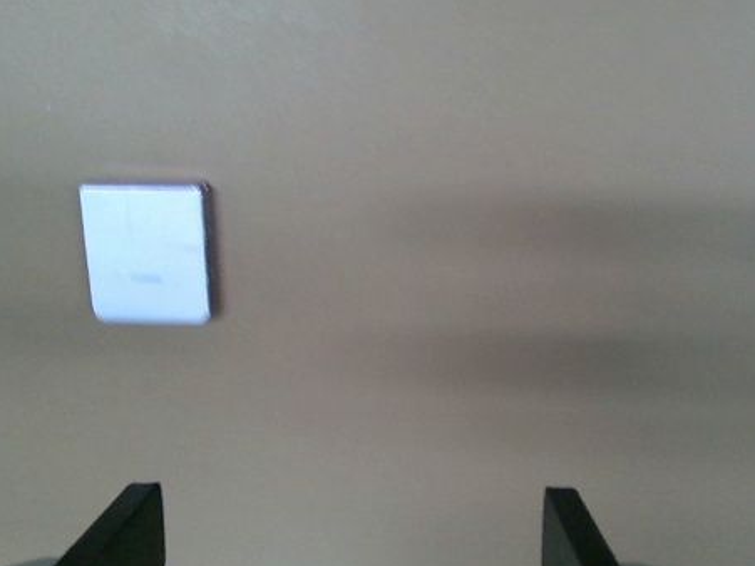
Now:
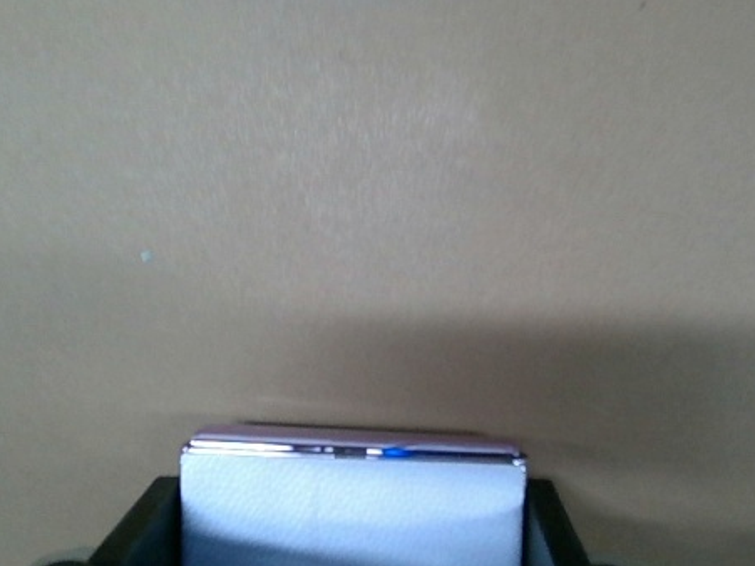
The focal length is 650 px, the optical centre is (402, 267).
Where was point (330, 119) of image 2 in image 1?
[105, 43]
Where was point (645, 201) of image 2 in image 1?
[230, 68]
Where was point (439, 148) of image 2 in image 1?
[149, 52]
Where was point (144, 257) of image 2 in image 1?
[40, 106]
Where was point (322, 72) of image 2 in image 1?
[98, 23]
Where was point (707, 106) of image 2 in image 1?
[248, 28]
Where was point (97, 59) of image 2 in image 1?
[3, 21]
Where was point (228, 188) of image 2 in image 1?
[69, 74]
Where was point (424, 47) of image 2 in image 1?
[137, 10]
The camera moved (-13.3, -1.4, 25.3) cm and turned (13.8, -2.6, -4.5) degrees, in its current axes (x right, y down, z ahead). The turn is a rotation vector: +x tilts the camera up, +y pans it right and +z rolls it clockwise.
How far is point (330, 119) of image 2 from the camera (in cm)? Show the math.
Same point in image 1: (105, 43)
Lens distortion: small
With the camera's turn undone = (105, 43) rotated by (-13.8, 2.6, 4.5) degrees = (166, 191)
Parallax in x = 166 − 330 = -164 px
Pixels from centre = 166 − 402 = -236 px
Depth = (focal length × move right − pixels from centre × move ahead) ÷ parallax = (650 × (-13.3) − (-236) × 25.3) ÷ (-164) = (-8645 − (-5970.8)) ÷ (-164) = -2674.2 ÷ (-164) = 16.3 cm
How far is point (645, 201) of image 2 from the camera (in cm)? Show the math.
Same point in image 1: (230, 68)
Lens distortion: small
With the camera's turn undone = (230, 68) rotated by (-13.8, 2.6, 4.5) degrees = (277, 221)
Parallax in x = 277 − 645 = -368 px
Pixels from centre = 277 − 402 = -125 px
Depth = (focal length × move right − pixels from centre × move ahead) ÷ parallax = (650 × (-13.3) − (-125) × 25.3) ÷ (-368) = (-8645 − (-3162.5)) ÷ (-368) = -5482.5 ÷ (-368) = 14.9 cm
